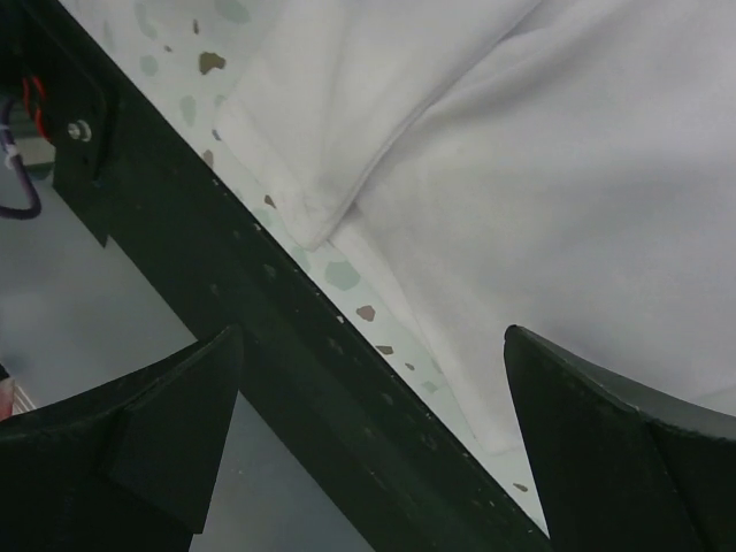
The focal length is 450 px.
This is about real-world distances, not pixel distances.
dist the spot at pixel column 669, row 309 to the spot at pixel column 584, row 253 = 0.033 meters.
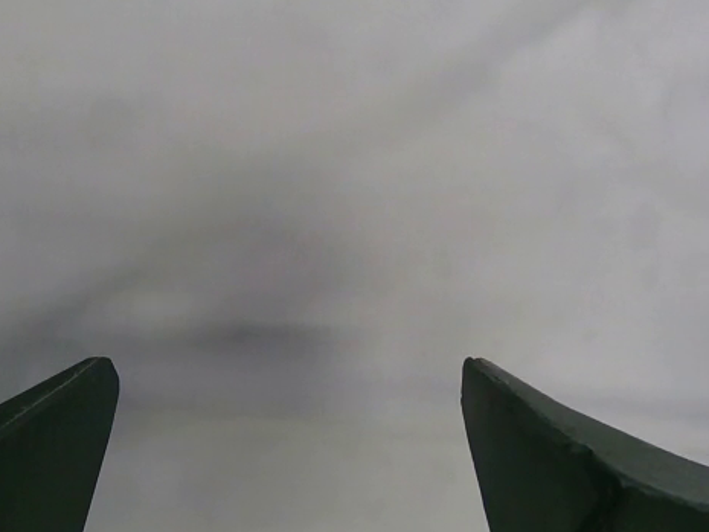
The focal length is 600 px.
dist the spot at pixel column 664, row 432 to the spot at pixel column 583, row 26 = 0.173 meters.
